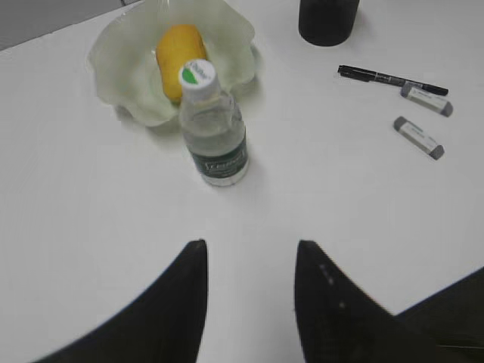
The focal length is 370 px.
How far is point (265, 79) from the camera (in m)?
0.507
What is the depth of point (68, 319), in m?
0.378
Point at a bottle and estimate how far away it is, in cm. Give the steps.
Location: (212, 125)
Endpoints: (182, 132), (240, 113)
Apparent span = sqrt((240 - 182)^2 + (132 - 113)^2) = 61 px
True span: about 5.7 cm
Distance = focal length * true span / apparent span = 370 * 5.7 / 61 = 34.6 cm
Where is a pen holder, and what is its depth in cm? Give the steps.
Location: (327, 20)
Endpoints: (299, 23), (353, 23)
Apparent span = 353 - 299 = 54 px
True span: about 7.3 cm
Distance = focal length * true span / apparent span = 370 * 7.3 / 54 = 50.0 cm
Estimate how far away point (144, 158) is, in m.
0.462
